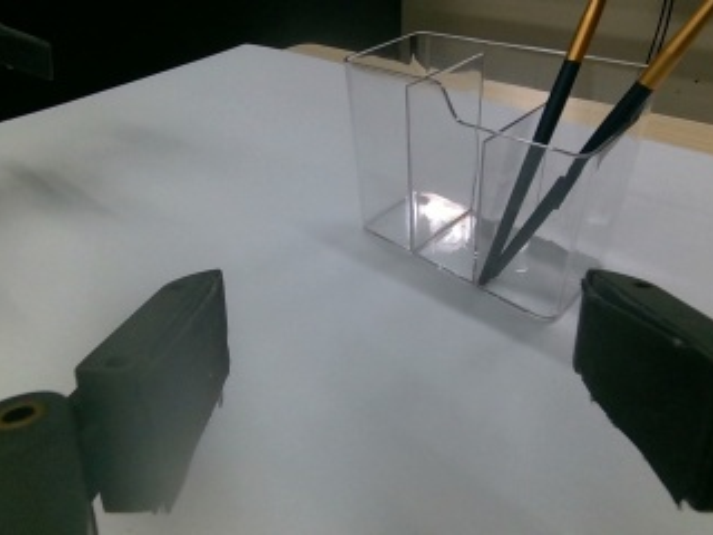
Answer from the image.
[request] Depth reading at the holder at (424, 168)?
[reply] 9.0in.
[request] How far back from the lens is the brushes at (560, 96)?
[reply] 8.2in.
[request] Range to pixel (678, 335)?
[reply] 2.7in.
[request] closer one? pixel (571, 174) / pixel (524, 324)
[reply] Pixel (571, 174).
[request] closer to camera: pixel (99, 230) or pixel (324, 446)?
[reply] Pixel (324, 446).
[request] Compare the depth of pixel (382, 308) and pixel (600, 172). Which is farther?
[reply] Pixel (382, 308).
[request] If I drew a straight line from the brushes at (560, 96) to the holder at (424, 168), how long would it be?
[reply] 2.6in.
